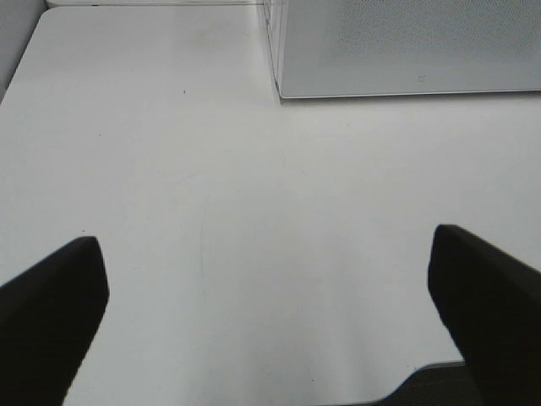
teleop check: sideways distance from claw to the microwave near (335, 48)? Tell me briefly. 8 centimeters right.
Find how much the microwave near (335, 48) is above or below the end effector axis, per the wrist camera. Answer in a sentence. Go 5 centimeters up.
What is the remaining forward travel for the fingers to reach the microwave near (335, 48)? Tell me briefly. 40 centimeters more.
